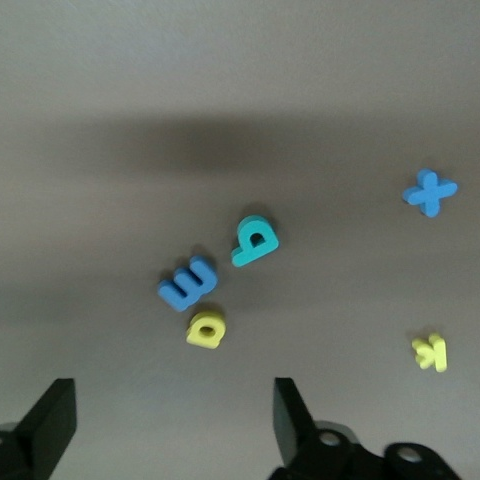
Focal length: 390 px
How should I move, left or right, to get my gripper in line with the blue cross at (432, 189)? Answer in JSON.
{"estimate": "right"}
